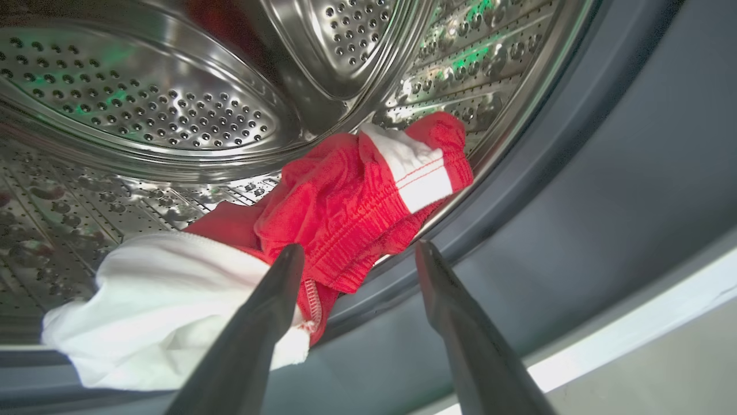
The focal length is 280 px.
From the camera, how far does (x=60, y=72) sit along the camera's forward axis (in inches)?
9.76

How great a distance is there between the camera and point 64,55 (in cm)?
24.4
